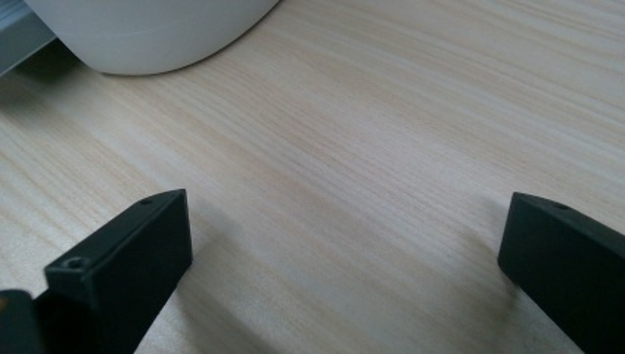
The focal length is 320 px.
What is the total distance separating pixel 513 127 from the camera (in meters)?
0.119

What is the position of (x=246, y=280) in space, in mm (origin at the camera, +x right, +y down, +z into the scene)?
(-19, 31, 94)

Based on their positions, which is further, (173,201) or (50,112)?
(50,112)

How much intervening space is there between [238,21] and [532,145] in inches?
4.82

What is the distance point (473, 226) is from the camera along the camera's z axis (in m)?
0.102

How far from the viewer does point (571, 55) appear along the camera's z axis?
0.136 m

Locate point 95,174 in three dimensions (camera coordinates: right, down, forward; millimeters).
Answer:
(-75, -1, 110)

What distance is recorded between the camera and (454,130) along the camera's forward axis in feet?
0.389

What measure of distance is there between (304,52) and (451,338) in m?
0.116

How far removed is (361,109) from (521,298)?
3.14 inches

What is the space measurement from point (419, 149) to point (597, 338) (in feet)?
0.228

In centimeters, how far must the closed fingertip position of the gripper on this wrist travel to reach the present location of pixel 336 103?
3.6

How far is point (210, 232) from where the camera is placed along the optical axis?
0.101m

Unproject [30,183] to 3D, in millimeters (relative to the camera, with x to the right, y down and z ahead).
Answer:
(-96, 2, 108)

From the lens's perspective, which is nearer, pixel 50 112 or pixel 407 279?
pixel 407 279

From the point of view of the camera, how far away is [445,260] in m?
0.097

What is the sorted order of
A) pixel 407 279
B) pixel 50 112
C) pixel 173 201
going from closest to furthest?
1. pixel 173 201
2. pixel 407 279
3. pixel 50 112

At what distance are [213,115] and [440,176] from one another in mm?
85

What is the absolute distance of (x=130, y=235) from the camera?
6.1 centimetres

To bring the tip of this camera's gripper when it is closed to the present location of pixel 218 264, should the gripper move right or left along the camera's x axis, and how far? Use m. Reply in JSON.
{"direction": "left", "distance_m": 0.037}

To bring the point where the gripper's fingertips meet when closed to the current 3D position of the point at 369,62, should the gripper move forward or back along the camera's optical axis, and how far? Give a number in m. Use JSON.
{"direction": "forward", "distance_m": 0.021}

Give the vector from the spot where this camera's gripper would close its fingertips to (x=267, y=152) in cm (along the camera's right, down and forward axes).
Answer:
(-2.5, -1.5, 0.2)

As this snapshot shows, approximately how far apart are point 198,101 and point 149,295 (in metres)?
0.080

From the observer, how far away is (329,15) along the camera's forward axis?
5.78 inches

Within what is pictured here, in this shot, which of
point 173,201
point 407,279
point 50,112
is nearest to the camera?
point 173,201

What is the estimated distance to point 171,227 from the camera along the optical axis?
7.4 cm

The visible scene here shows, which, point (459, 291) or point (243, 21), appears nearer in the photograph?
point (459, 291)
